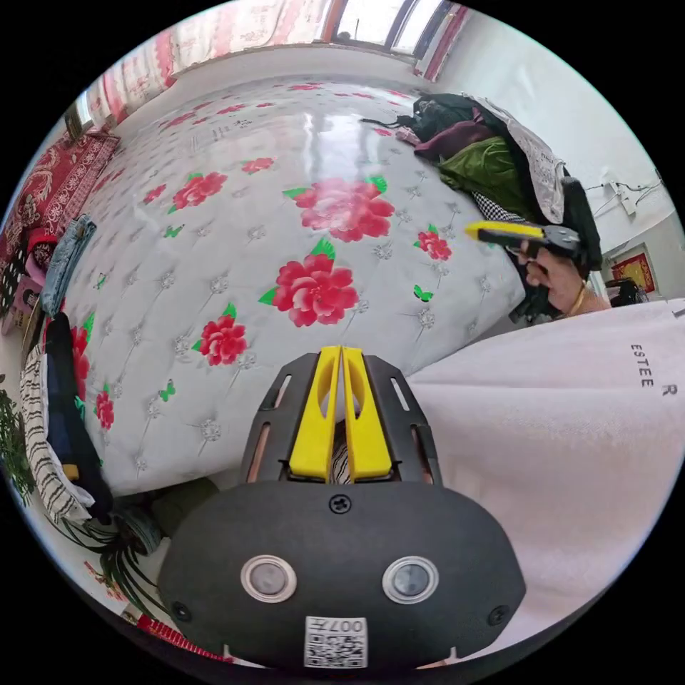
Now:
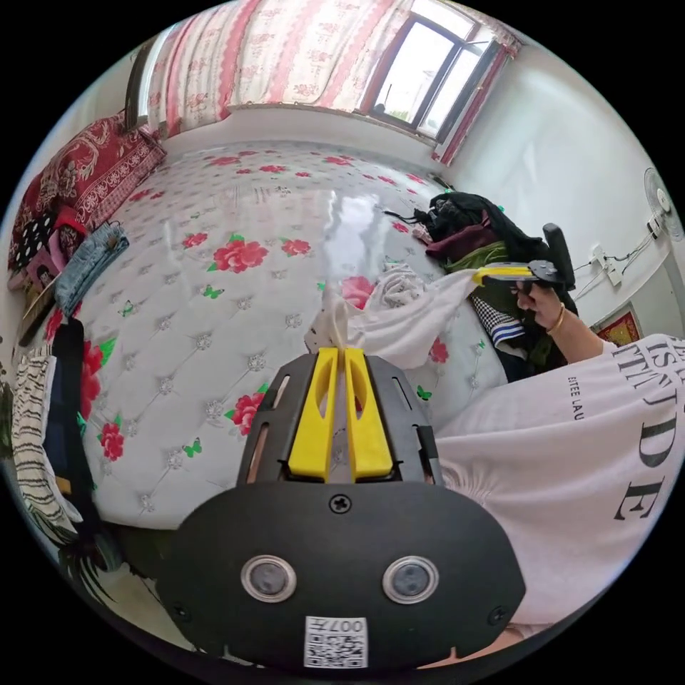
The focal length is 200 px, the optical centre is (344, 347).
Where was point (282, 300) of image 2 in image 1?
[244, 215]
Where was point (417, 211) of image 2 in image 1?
[400, 117]
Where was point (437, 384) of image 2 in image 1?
[438, 284]
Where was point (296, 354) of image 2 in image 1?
[261, 265]
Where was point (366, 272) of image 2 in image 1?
[341, 172]
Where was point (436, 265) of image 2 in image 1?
[427, 164]
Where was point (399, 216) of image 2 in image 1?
[380, 122]
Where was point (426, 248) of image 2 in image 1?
[414, 149]
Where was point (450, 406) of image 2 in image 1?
[458, 310]
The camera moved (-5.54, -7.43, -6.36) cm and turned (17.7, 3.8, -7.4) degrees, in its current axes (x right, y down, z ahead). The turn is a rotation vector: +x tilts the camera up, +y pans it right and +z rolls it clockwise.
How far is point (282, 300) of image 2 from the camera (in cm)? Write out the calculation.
Same point in image 1: (244, 215)
Lens distortion: too large to triangulate
Depth ≈ 45.4 cm
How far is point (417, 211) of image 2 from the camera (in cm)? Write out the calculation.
Same point in image 1: (400, 117)
Lens distortion: too large to triangulate
Depth ≈ 87.0 cm
